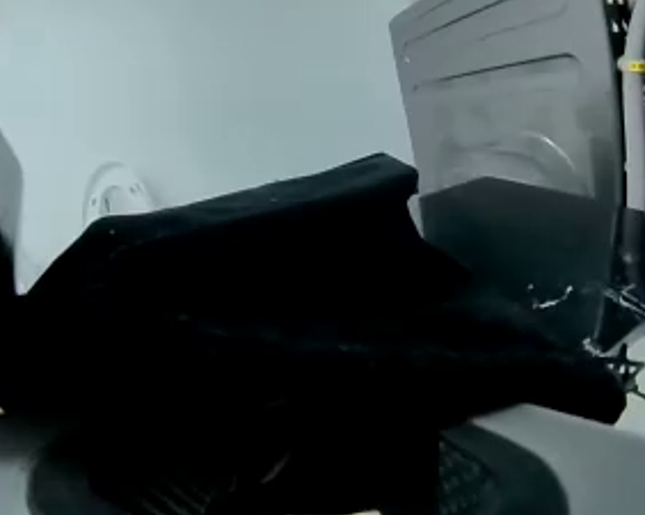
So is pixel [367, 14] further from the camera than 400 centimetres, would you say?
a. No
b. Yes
a. No
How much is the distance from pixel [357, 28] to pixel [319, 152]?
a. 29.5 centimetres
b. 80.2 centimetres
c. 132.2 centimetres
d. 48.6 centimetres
b. 80.2 centimetres
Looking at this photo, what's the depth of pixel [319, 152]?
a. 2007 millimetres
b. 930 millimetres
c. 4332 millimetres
a. 2007 millimetres
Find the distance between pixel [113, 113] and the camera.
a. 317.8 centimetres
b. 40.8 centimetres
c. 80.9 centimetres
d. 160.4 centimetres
d. 160.4 centimetres
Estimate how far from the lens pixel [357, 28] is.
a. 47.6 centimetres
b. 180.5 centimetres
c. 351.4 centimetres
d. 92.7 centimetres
b. 180.5 centimetres
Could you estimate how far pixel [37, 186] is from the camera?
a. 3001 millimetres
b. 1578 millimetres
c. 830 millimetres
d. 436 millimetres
b. 1578 millimetres
